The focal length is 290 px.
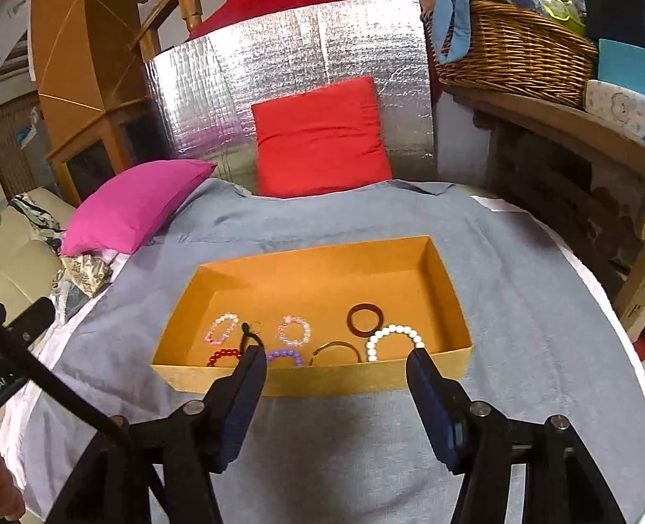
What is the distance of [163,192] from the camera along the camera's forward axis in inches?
24.30

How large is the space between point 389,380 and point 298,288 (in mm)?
220

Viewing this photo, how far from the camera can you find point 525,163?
2.535ft

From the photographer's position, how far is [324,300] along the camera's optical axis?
41.7 centimetres

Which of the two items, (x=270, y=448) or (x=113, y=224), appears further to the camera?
(x=113, y=224)

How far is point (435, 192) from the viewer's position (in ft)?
2.118

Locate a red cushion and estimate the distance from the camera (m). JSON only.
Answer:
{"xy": [322, 136], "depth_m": 0.819}

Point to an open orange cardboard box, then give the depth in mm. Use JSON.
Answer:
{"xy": [310, 273], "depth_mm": 444}

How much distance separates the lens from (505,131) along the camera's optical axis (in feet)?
2.681

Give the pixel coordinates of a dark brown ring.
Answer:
(365, 319)

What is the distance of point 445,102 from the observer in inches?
33.25

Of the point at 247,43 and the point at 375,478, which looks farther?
the point at 247,43

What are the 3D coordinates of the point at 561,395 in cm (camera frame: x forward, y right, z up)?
(21.6, 27.0, -14.8)

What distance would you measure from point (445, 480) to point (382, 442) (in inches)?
2.98

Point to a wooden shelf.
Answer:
(574, 132)

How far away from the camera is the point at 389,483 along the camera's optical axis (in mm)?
203

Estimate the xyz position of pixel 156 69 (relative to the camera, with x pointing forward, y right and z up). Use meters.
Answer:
(0.779, -0.630, 0.730)

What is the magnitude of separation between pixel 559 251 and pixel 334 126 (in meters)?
0.695

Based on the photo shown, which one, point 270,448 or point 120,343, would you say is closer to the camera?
point 270,448

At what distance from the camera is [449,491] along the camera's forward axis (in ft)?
0.597

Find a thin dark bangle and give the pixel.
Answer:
(336, 352)

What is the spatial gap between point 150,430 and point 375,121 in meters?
0.927

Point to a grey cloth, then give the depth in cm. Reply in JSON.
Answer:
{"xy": [329, 438], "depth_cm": 25.3}
